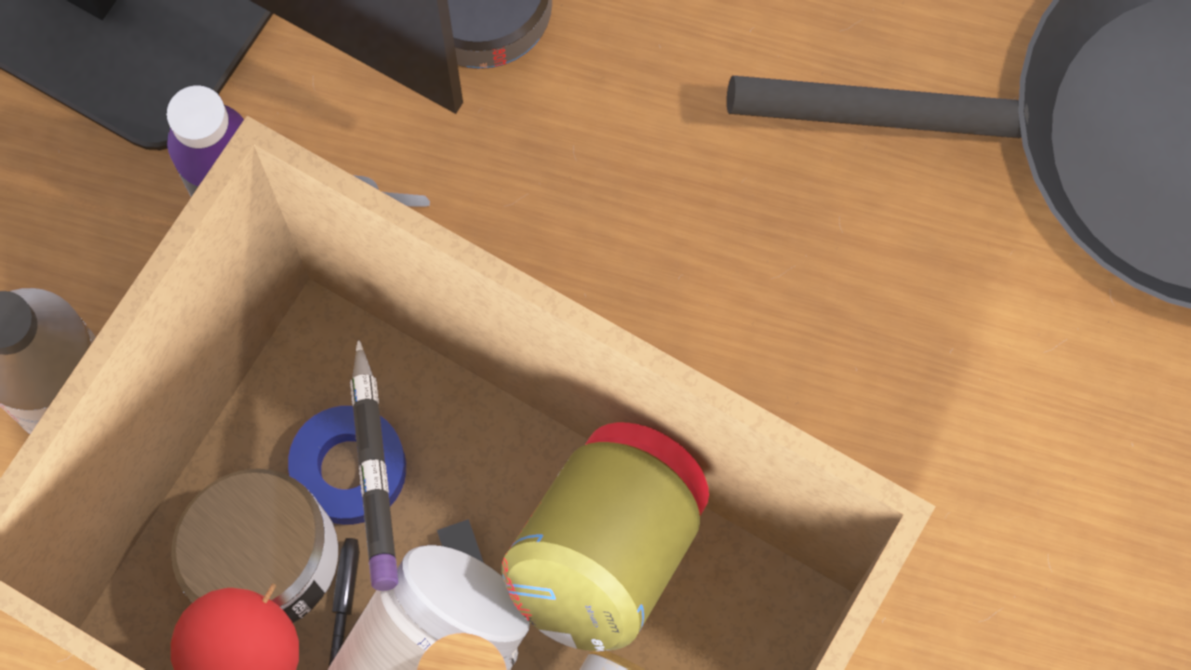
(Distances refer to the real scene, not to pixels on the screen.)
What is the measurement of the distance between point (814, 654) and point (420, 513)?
0.233 m

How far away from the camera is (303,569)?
1.182 meters

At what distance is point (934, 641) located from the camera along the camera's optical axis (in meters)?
1.241

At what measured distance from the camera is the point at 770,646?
123.7cm

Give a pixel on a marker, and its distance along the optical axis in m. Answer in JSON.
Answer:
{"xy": [373, 475], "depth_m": 1.133}

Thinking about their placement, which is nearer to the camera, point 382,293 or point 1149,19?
point 382,293

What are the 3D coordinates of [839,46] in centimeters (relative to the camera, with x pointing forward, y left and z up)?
(133.9, -14.6, 17.2)

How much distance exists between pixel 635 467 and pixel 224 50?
398 mm

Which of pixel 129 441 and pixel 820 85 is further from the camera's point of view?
pixel 820 85

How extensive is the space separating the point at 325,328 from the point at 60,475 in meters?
0.241

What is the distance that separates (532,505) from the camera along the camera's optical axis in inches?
49.58

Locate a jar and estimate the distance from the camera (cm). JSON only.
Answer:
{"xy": [607, 537], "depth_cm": 108.4}

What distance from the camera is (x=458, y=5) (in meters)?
1.309

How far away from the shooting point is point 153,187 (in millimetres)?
1315

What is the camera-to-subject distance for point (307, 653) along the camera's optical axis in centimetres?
123.7

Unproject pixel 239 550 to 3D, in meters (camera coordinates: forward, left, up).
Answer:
(1.193, 0.189, -0.115)

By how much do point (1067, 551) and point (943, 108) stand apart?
25.9 centimetres

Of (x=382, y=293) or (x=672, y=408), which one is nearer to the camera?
(x=672, y=408)

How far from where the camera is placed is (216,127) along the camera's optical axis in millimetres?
1179
